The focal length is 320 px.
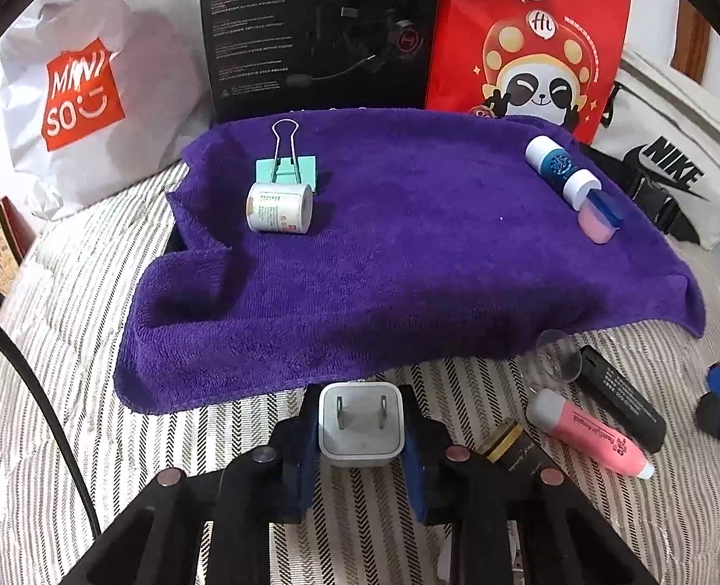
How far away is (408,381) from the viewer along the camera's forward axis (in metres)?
0.130

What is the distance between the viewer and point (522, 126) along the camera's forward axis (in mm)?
250

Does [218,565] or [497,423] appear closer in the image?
[218,565]

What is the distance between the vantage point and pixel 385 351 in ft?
0.384

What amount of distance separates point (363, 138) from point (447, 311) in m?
0.191

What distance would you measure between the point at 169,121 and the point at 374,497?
0.317 metres

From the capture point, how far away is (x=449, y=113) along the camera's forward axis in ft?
0.795

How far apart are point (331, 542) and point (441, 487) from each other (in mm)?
56

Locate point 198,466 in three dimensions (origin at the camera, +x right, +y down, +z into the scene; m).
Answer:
(-0.066, 0.070, 0.102)

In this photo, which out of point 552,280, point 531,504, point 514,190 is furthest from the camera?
point 514,190

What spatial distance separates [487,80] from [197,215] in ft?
0.923

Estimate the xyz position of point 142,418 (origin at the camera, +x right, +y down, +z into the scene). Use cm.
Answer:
(-10.1, 5.7, 11.2)

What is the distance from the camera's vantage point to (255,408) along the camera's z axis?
12.0 centimetres

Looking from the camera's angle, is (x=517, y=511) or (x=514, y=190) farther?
(x=514, y=190)

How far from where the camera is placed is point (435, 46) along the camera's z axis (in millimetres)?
224

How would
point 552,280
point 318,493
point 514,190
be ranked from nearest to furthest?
point 318,493 < point 552,280 < point 514,190

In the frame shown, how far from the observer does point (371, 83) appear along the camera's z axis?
0.254 meters

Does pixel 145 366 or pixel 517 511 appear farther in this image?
pixel 145 366

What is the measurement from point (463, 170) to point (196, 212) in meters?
0.199

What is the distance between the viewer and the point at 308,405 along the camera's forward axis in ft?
0.328

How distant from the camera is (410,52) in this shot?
23.1cm

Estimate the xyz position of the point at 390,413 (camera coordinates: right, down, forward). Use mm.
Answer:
(10, 39, 97)

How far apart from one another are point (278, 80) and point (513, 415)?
31.1 cm
